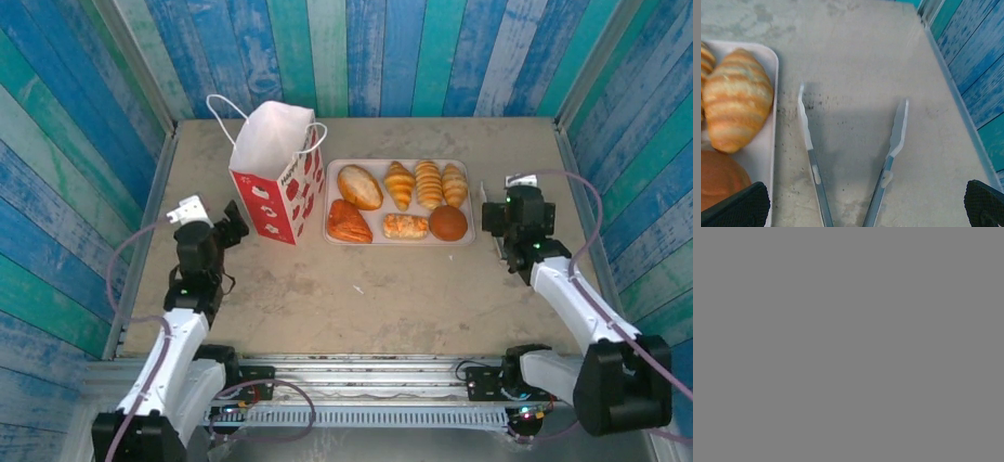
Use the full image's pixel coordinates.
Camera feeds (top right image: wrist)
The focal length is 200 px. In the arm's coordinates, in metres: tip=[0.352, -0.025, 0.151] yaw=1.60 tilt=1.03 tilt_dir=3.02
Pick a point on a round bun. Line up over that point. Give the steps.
Round bun: at (715, 181)
Where the gripper would land: (835, 218)
Gap right in the picture ≈ -0.107 m
Gap up in the picture ≈ 0.022 m
Picture right, in the arm's axes = (cos(yaw), sin(yaw)) = (cos(1.60), sin(1.60)) = (-0.029, 1.000)
Picture up, in the arm's axes = (-sin(yaw), cos(yaw)) = (-1.000, -0.029)
Move = gap right × picture right + gap up × picture up = -0.107 × (-0.029, 1.000) + 0.022 × (-1.000, -0.029) = (-0.019, -0.108) m
New position = tip + move = (0.352, -0.025) + (-0.019, -0.108) = (0.333, -0.133) m
Distance to move = √((-0.019)² + (-0.108)²) = 0.110 m
Lined up to begin with (within 0.02 m)? 0.110 ≥ 0.02, so no
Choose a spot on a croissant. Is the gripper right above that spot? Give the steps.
Croissant: at (736, 98)
Where the gripper would land: (835, 218)
Gap right in the picture ≈ -0.116 m
Gap up in the picture ≈ 0.107 m
Picture right, in the arm's axes = (cos(yaw), sin(yaw)) = (cos(1.60), sin(1.60)) = (-0.029, 1.000)
Picture up, in the arm's axes = (-sin(yaw), cos(yaw)) = (-1.000, -0.029)
Move = gap right × picture right + gap up × picture up = -0.116 × (-0.029, 1.000) + 0.107 × (-1.000, -0.029) = (-0.104, -0.119) m
New position = tip + move = (0.352, -0.025) + (-0.104, -0.119) = (0.248, -0.144) m
Distance to move = √((-0.104)² + (-0.119)²) = 0.158 m
Lined up (within 0.02 m)? 0.158 ≥ 0.02, so no
